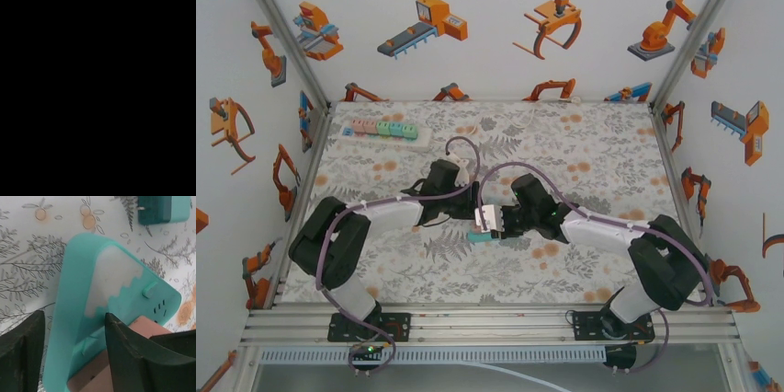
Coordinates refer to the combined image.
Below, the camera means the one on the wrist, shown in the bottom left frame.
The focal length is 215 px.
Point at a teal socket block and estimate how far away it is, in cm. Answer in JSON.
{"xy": [85, 283], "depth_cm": 13.4}
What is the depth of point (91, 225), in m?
0.181
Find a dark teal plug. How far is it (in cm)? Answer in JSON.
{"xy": [165, 198], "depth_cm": 18.1}
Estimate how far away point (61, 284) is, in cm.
15.1
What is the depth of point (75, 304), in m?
0.141
